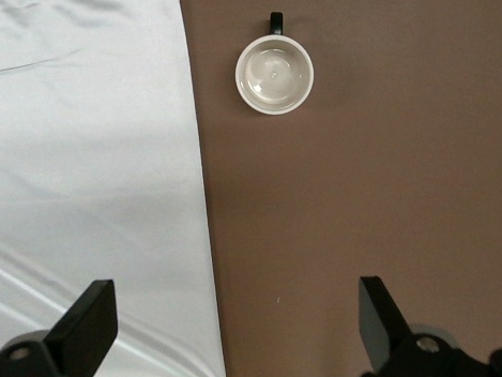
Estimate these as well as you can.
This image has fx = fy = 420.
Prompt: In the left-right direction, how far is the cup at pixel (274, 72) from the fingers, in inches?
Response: About 1.1 in right.

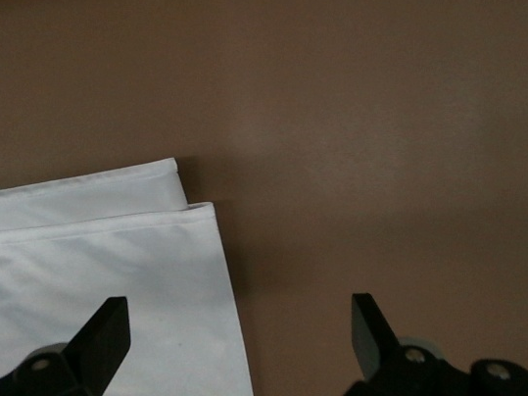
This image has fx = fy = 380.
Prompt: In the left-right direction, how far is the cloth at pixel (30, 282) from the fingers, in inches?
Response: About 6.7 in left.

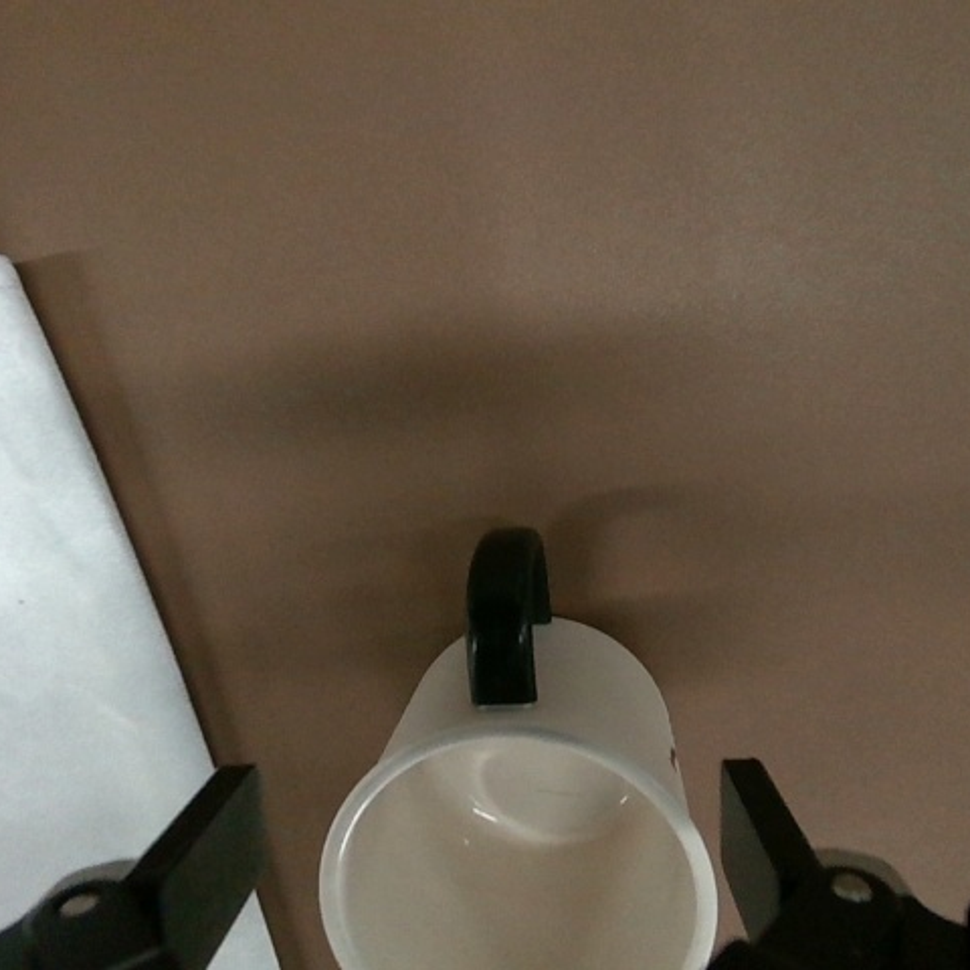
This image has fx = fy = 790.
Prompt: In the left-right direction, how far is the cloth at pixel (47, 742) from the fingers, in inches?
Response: About 6.6 in left.

